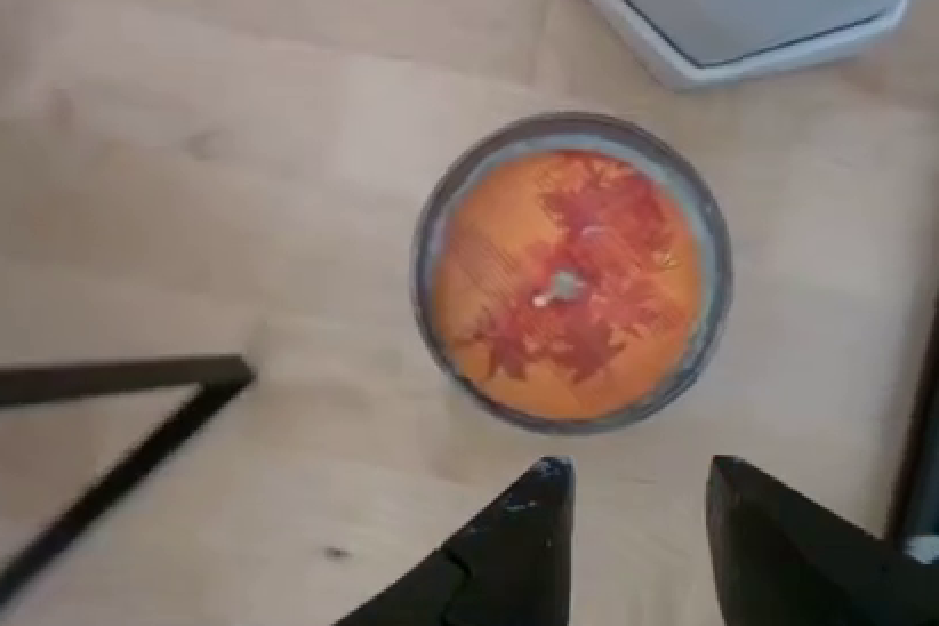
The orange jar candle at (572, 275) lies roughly 8.9cm from the fingertips.
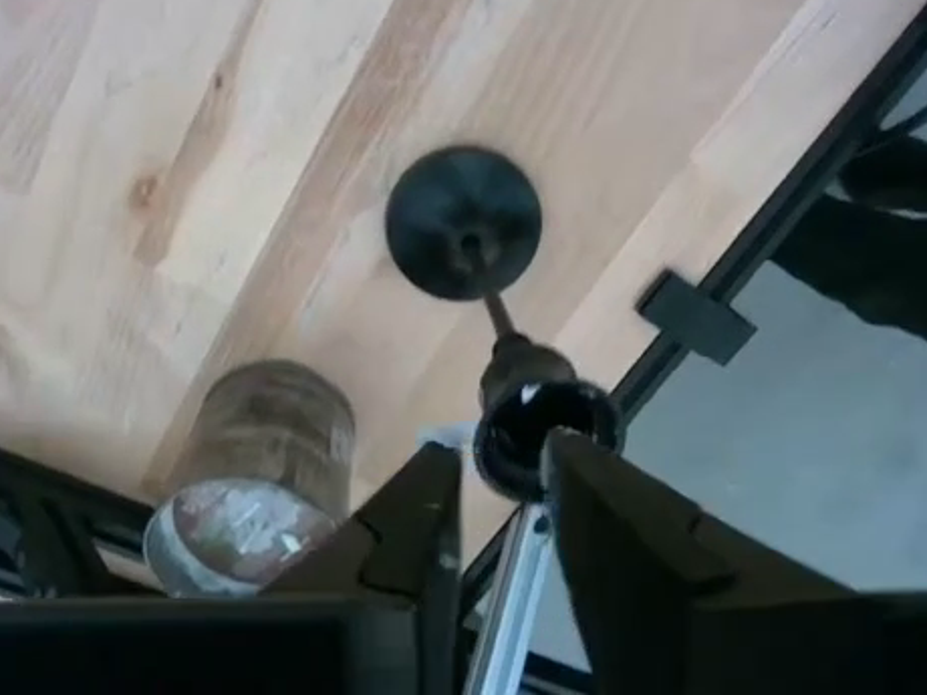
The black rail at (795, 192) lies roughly 24.8cm from the fingertips.
